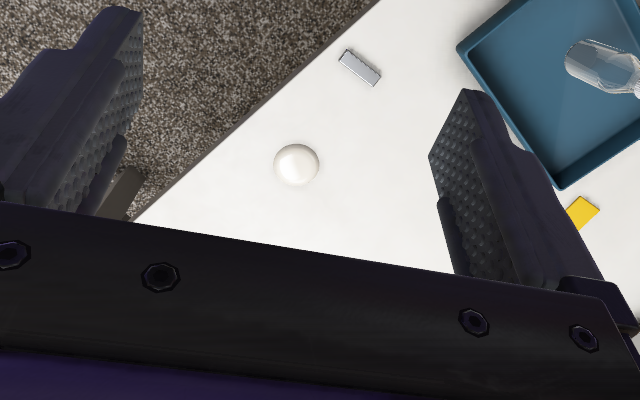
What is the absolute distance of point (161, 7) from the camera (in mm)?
1179

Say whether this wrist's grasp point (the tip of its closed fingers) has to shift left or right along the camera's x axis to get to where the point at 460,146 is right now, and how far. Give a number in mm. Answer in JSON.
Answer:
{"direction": "right", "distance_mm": 47}

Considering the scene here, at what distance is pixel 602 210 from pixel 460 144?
1.963 ft

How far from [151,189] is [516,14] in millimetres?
1157

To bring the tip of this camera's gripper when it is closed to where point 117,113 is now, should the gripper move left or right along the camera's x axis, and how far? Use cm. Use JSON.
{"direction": "left", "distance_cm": 4.6}

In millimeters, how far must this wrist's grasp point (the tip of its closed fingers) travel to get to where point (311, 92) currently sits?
399

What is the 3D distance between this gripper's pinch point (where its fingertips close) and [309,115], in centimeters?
40.7

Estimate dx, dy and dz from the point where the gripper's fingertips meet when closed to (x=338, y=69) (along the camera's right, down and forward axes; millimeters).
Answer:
(26, -110, 379)

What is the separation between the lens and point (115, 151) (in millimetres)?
123

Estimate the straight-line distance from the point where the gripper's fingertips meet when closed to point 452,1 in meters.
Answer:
0.418

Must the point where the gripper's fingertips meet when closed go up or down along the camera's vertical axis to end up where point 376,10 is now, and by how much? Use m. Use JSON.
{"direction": "up", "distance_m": 0.164}

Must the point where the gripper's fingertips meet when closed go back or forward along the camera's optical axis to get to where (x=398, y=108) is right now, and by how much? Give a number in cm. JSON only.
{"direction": "forward", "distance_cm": 40.5}

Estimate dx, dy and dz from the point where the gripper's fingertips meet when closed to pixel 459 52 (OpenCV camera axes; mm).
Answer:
(154, -123, 361)

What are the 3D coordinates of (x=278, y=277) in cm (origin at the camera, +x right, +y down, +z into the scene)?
(-0.6, 1.1, 6.5)

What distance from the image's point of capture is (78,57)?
0.107 m

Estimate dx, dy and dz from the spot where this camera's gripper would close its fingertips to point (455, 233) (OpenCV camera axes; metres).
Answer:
(0.043, 0.043, -0.017)

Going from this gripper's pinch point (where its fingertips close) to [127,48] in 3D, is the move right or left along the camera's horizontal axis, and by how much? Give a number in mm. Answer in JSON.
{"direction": "left", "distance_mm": 43}

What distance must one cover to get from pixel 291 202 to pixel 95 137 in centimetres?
49.7

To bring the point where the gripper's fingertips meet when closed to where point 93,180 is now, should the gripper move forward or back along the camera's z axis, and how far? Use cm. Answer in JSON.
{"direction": "back", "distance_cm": 3.6}

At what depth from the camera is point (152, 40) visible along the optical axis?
1215 millimetres
